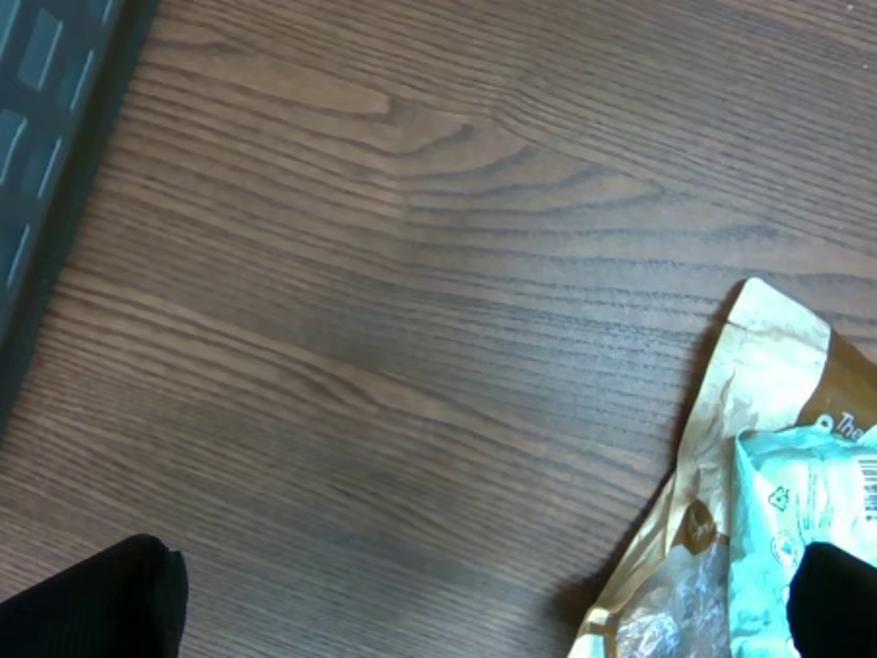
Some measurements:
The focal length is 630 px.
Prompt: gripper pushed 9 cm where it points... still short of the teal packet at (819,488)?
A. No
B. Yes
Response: B. Yes

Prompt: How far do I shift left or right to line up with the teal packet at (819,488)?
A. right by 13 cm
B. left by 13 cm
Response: A. right by 13 cm

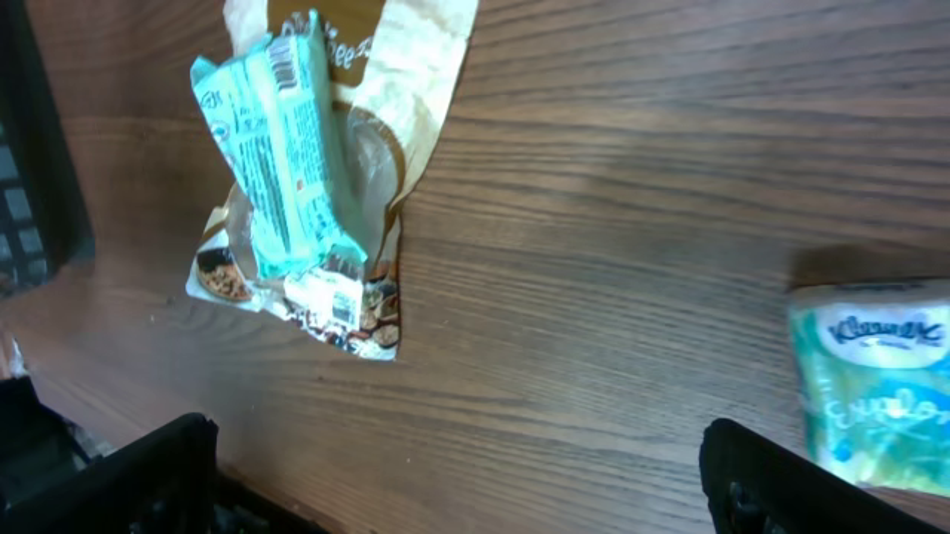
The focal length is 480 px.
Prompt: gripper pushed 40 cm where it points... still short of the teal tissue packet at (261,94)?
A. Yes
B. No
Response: B. No

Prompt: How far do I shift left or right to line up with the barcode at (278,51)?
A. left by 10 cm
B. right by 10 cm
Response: A. left by 10 cm

